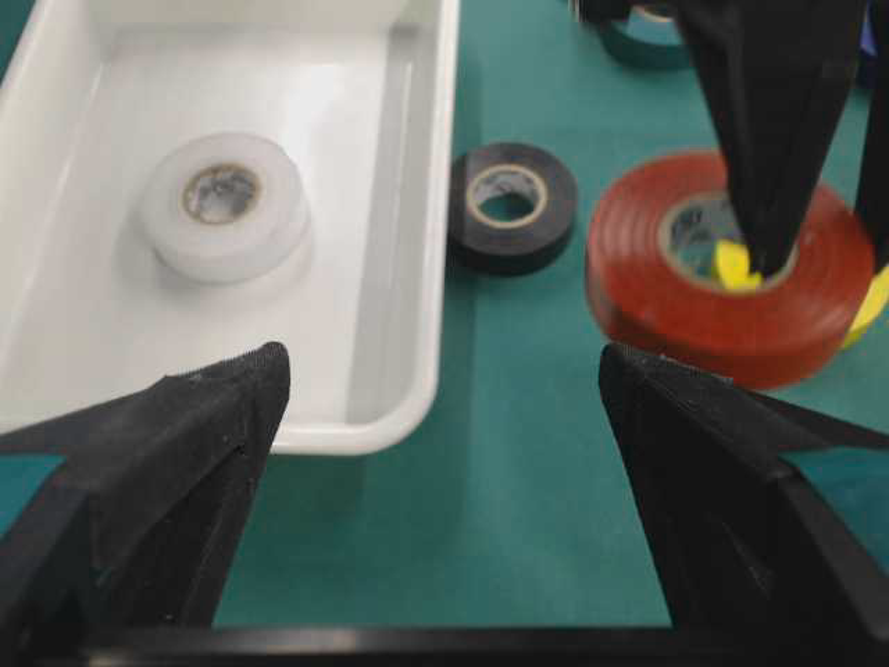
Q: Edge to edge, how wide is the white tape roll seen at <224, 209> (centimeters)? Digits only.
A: 7.4
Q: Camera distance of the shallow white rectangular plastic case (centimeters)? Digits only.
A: 49.0
